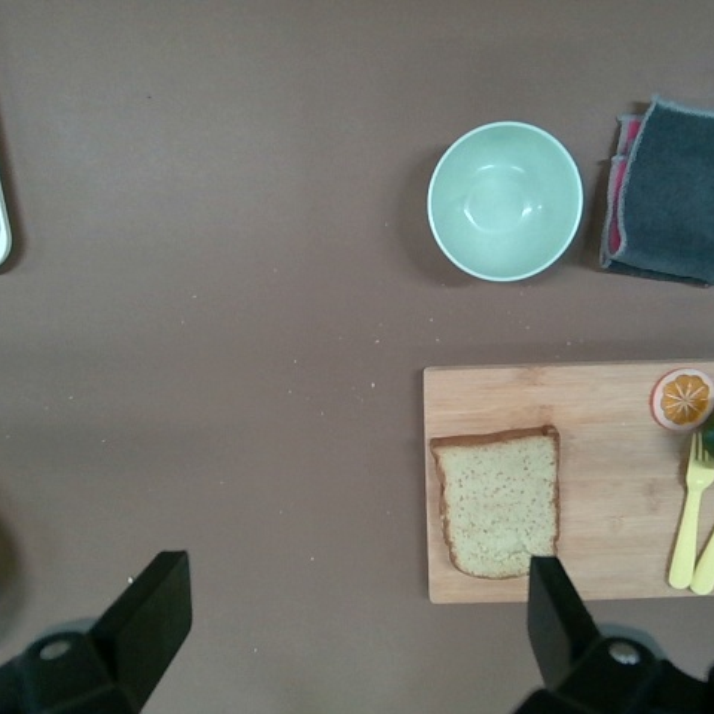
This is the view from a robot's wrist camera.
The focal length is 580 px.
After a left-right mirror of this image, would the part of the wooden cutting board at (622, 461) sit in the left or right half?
left
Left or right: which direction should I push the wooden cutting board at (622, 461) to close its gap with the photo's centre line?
left
